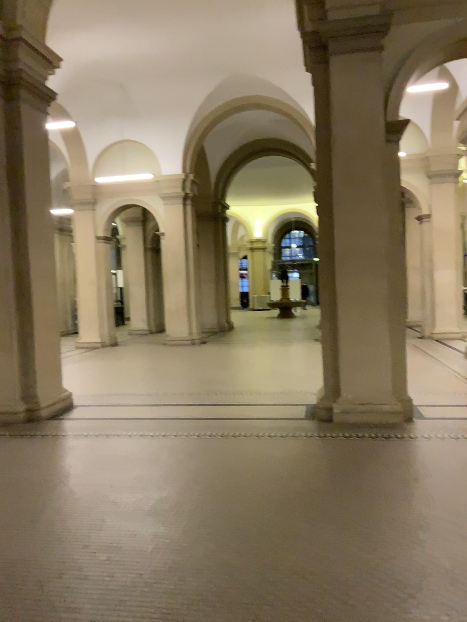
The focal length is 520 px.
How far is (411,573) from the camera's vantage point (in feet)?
8.71

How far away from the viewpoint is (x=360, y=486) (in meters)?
3.83

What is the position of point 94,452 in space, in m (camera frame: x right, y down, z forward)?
(-1.27, 1.36, 4.77)

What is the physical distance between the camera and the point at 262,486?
12.7 feet

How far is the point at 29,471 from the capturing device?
4.36 m

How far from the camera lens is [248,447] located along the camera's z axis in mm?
4820

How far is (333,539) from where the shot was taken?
3027 millimetres

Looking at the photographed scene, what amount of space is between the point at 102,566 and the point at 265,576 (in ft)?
2.92

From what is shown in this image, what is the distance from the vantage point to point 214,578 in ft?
8.75

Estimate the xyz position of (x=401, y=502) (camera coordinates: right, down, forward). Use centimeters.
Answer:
(114, 135, 351)

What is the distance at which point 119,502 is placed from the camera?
3.65 meters

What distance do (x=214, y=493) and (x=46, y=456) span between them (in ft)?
5.95

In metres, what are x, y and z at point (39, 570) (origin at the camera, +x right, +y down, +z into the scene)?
(-1.05, 1.44, 2.80)

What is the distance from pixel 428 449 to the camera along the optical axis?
4.61m
